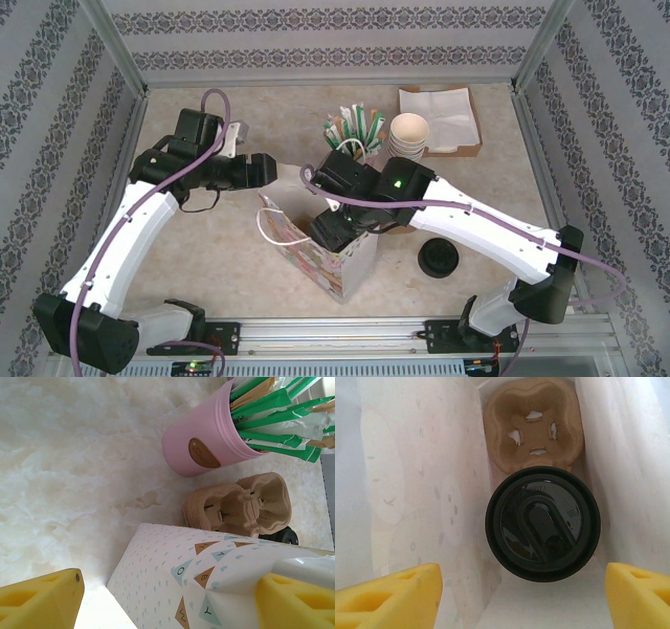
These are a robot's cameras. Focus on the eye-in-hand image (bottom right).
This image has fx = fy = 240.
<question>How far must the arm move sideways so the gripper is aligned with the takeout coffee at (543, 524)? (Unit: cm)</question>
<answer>1.5 cm right</answer>
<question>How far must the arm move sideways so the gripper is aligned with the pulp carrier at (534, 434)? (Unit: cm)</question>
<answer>1.5 cm right</answer>
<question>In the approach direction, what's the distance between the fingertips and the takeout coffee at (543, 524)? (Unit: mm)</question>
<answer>81 mm</answer>
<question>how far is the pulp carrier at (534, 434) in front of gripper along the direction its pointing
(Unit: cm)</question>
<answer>21.5 cm</answer>
